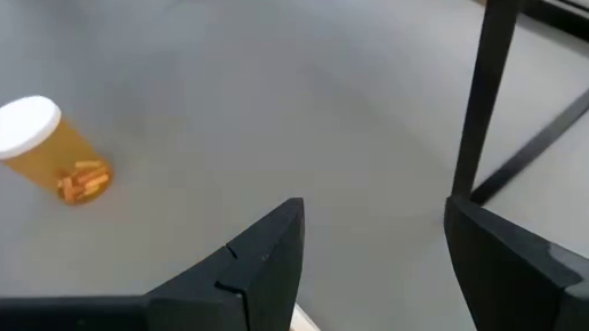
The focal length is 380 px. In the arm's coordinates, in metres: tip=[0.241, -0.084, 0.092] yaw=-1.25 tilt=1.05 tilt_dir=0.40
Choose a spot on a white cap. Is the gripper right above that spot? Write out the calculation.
White cap: at (22, 123)
Where the gripper would land: (396, 324)
Offset right in the picture ≈ -0.217 m
Offset up in the picture ≈ 0.102 m
Picture right, in the arm's axes = (cos(yaw), sin(yaw)) = (cos(-1.25), sin(-1.25)) = (0.315, -0.949)
Picture up, in the arm's axes = (-sin(yaw), cos(yaw)) = (0.949, 0.315)
Move = offset right * picture right + offset up * picture up = -0.217 * (0.315, -0.949) + 0.102 * (0.949, 0.315) = (0.028, 0.238) m
Goal = tip + move = (0.241, -0.084) + (0.028, 0.238) = (0.269, 0.154) m
Length of the move = sqrt(0.028^2 + 0.238^2) = 0.240 m
Lined up (within 0.02 m)? 0.240 >= 0.02, so no
